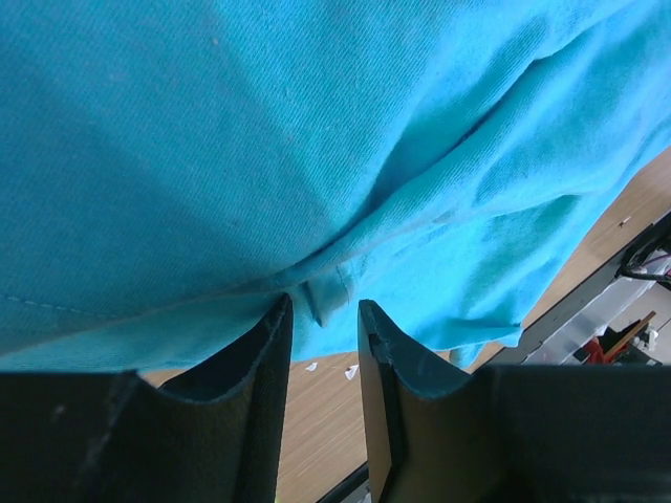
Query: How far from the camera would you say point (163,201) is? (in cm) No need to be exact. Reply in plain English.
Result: 9 centimeters.
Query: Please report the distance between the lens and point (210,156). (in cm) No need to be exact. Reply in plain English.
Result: Roughly 9 centimeters from the viewpoint.
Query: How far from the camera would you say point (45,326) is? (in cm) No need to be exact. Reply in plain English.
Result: 10 centimeters, roughly.
